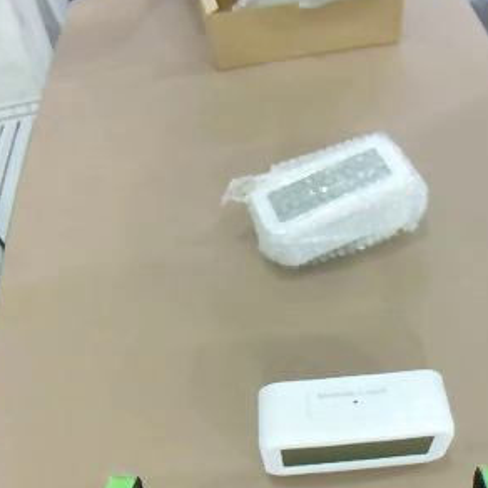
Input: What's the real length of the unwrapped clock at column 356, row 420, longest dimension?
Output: Approx. 13.1 cm.
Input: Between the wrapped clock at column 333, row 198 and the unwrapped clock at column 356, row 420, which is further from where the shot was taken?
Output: The wrapped clock.
